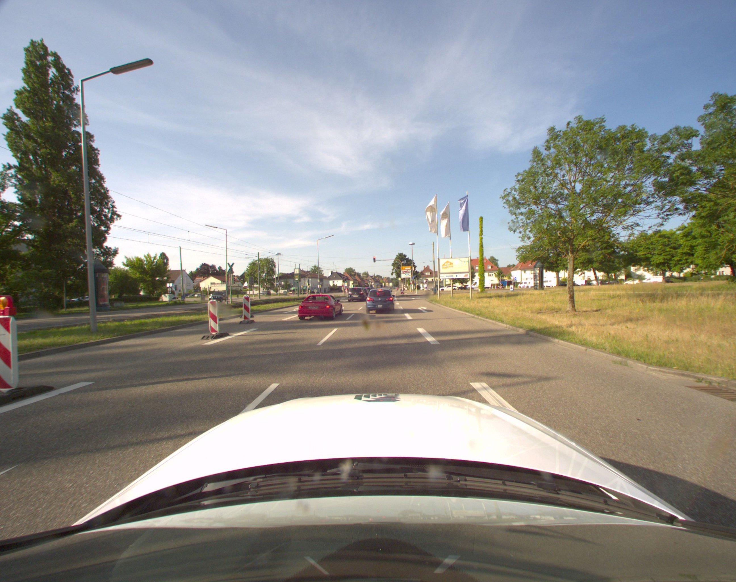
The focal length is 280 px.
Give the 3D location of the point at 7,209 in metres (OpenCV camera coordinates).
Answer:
(-35.61, -7.71, 26.84)

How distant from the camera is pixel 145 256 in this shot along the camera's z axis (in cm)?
5933

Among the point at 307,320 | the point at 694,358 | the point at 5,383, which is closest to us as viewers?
the point at 5,383

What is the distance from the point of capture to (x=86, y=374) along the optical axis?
200 inches

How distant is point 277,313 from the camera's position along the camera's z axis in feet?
57.2

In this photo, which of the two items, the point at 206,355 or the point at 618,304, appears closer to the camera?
the point at 206,355

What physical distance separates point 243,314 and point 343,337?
822 centimetres

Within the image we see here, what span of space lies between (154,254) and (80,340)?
65.8m

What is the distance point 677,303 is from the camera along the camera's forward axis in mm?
13271

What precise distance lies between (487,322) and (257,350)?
9.40 m

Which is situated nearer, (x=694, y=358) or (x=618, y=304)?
(x=694, y=358)

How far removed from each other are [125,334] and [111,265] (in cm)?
4011

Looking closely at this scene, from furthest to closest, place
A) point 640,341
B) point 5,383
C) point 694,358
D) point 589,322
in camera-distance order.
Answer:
1. point 589,322
2. point 640,341
3. point 694,358
4. point 5,383

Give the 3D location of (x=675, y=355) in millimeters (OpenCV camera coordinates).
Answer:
(6074, 1310, 5526)

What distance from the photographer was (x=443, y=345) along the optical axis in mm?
7115

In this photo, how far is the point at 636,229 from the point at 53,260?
176 ft

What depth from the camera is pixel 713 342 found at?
6418mm

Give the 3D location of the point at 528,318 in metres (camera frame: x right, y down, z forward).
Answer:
(6.70, 1.22, 11.87)

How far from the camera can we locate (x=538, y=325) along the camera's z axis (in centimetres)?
971

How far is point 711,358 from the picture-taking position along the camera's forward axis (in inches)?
199

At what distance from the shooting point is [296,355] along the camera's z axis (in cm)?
632

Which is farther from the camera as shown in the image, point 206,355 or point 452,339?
point 452,339

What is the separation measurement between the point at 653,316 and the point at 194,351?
16233mm
